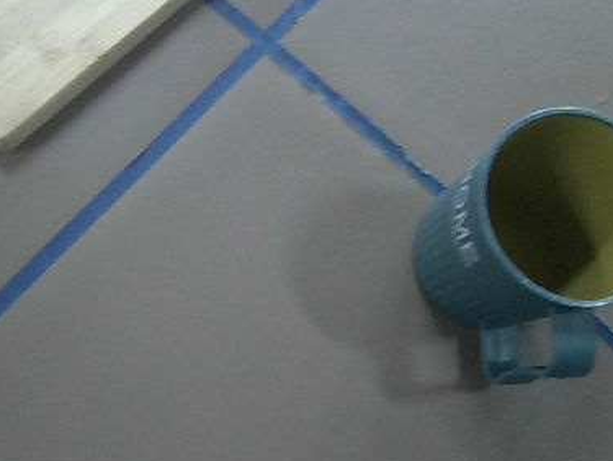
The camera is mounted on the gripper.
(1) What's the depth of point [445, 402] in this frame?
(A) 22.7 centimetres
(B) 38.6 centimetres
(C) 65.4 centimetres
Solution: B
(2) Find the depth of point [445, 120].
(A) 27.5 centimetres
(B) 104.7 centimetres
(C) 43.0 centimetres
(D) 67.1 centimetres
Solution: C
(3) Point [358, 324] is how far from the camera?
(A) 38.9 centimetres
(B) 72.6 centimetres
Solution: A
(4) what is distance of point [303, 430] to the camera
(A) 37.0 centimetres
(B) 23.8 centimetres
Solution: A
